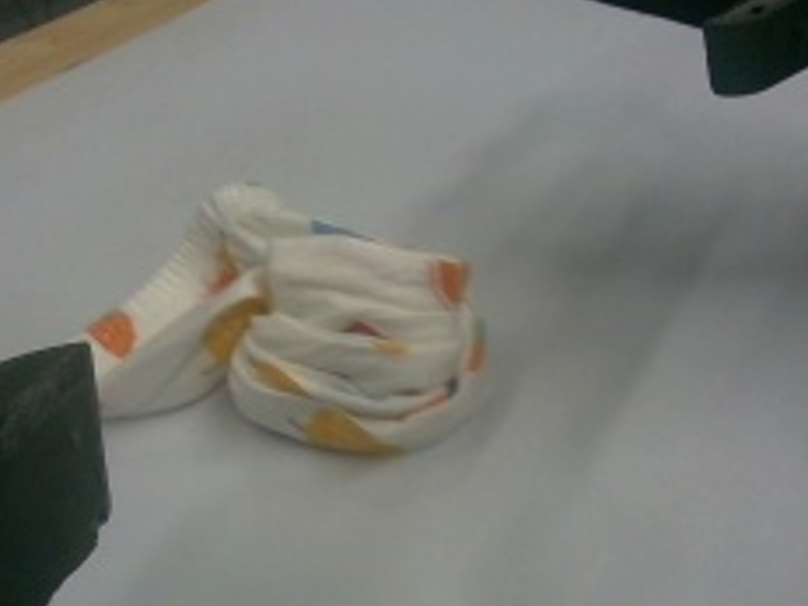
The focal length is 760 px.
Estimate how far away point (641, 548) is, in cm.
24.2
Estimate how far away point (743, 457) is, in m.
0.27
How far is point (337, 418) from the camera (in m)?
0.25
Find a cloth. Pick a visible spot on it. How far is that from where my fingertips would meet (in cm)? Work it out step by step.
Where the fingertips would meet: at (470, 397), depth ≈ 11.4 cm
Cloth: at (288, 306), depth ≈ 24.5 cm
Forward = object depth - fingertip depth = 24.5 - 11.4 = 13.1 cm
Right of the fingertips ≈ -4.7 cm
Down from the fingertips ≈ -2.1 cm
Distance = √(forward² + right² + down²) = √(13.1² + (-4.7)² + (-2.1)²) = 14.1 cm
